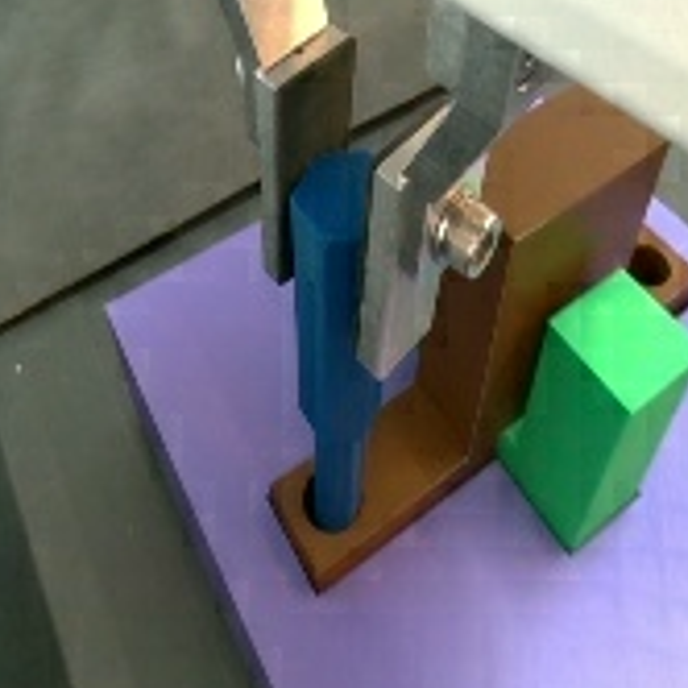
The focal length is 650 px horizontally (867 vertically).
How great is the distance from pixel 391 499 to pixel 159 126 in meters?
0.229

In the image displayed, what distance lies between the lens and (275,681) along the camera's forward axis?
0.612 ft

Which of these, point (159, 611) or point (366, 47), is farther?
point (366, 47)

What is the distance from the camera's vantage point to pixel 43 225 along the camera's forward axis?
33.5cm

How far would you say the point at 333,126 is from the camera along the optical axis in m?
0.151

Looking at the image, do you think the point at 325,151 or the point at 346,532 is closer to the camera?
the point at 325,151

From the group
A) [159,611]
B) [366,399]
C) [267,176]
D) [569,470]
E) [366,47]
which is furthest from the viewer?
[366,47]

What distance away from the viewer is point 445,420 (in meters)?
0.222

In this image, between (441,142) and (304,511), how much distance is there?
0.405 ft

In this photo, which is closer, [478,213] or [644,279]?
[478,213]

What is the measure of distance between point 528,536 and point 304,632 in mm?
77

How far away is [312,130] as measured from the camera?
0.477 feet

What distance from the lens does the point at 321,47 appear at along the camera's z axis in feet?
0.463

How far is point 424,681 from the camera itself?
187mm

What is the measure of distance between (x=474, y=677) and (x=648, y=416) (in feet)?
0.243

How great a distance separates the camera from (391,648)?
19.2 cm

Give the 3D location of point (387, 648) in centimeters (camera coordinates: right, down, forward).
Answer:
(1.3, 6.9, 19.2)

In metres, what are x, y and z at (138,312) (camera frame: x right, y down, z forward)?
(-0.084, -0.010, 0.263)

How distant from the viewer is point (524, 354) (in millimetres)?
202

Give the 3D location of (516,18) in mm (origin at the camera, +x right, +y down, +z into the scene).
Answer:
(19, -27, 76)

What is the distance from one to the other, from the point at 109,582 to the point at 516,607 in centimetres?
16.2

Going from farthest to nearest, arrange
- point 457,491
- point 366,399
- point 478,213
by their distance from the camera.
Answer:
point 457,491
point 366,399
point 478,213

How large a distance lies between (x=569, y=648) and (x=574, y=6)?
0.529 ft
